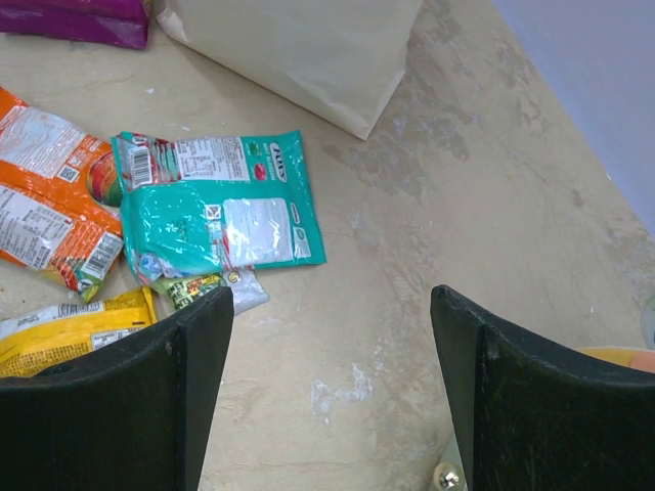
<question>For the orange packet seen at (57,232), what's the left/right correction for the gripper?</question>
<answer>That's 8.4 inches left.</answer>
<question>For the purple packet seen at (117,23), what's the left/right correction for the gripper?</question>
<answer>That's 8.3 inches left.</answer>
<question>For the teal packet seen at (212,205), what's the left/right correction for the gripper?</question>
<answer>That's 4.0 inches left.</answer>
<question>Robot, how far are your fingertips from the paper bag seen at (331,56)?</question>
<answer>Looks like 10.8 inches.</answer>
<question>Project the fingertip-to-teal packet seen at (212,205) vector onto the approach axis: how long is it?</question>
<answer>I'd say 6.4 inches.</answer>
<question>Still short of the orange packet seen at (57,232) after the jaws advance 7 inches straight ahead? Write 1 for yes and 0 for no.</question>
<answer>0</answer>
